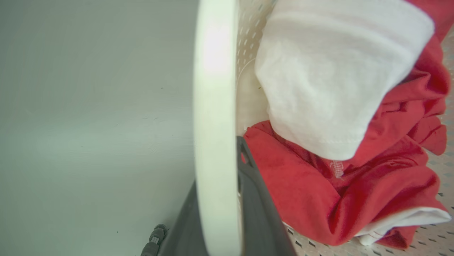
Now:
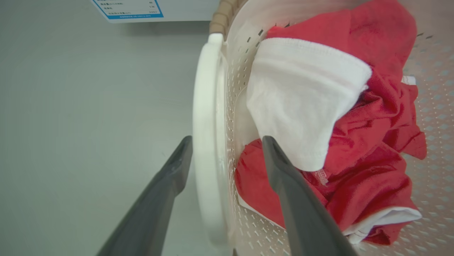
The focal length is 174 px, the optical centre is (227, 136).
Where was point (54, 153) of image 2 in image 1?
[76, 44]
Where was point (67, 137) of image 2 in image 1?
[85, 33]
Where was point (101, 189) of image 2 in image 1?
[114, 67]
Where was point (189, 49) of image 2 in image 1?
out of view
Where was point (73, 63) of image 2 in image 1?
out of view
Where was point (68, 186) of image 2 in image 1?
[89, 66]
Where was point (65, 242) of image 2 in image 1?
[90, 103]
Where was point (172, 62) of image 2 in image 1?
out of view
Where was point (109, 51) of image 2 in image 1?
out of view
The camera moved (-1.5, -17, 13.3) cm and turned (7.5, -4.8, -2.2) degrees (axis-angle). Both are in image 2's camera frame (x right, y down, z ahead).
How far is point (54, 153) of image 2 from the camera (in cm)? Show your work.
Same point in image 1: (76, 44)
Lens distortion: too large to triangulate
Depth by eye: about 23.8 cm
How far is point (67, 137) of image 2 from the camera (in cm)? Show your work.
Same point in image 1: (85, 33)
Lens distortion: too large to triangulate
Depth by eye: about 24.3 cm
